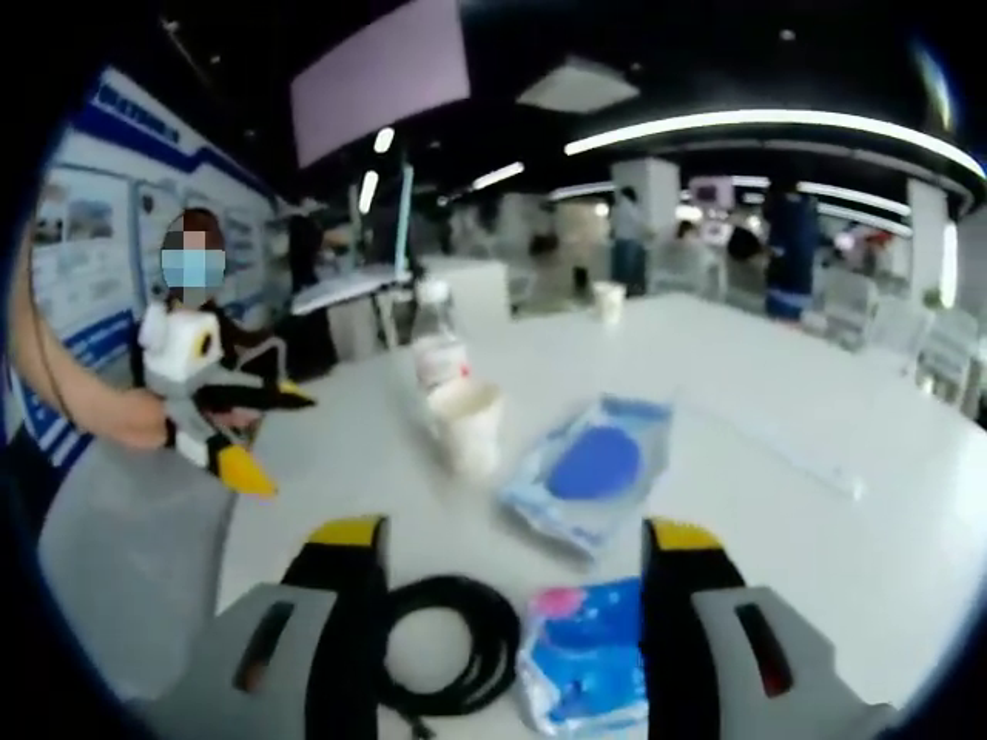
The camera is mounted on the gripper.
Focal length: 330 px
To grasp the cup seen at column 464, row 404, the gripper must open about 5.5 cm.
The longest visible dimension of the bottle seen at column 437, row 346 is 10.2 cm.
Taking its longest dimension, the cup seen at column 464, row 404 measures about 9.6 cm.
